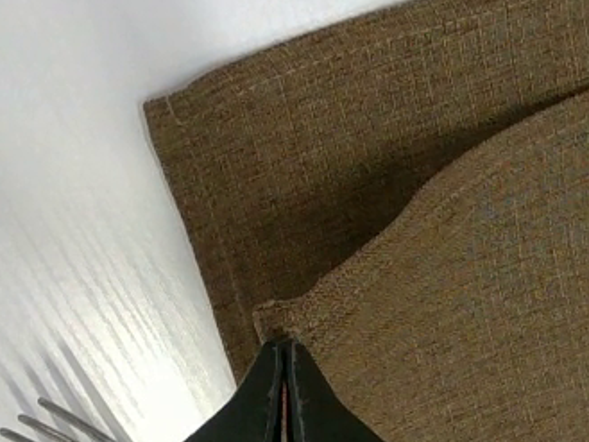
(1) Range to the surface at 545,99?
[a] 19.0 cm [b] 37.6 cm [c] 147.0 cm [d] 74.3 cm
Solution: [a]
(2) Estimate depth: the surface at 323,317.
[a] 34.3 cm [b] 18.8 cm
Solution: [b]
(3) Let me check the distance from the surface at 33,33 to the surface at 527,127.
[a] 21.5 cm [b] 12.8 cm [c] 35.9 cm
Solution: [b]
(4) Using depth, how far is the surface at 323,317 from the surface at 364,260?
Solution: 1.9 cm.
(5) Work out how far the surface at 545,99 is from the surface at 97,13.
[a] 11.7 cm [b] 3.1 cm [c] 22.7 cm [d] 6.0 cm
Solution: [a]
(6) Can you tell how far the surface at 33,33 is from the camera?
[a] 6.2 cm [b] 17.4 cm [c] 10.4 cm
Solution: [b]
